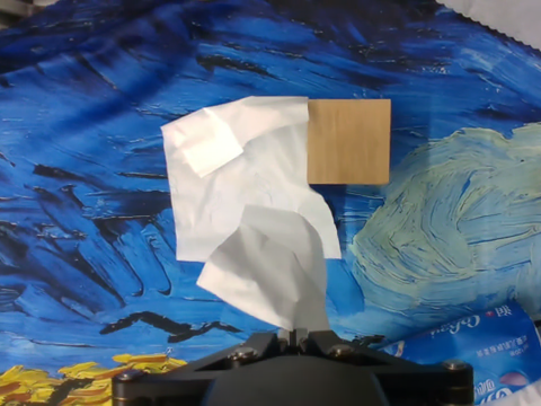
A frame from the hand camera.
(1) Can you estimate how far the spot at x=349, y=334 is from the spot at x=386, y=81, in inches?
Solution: Around 8.5 inches.
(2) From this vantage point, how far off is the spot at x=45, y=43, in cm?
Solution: Maybe 39.5 centimeters.
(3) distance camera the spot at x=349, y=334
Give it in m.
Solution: Estimated at 0.443 meters.
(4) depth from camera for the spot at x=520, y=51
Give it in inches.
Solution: Maybe 15.2 inches.
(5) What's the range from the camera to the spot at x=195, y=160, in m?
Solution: Around 0.417 meters.
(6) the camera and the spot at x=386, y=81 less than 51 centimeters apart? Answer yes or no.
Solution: yes
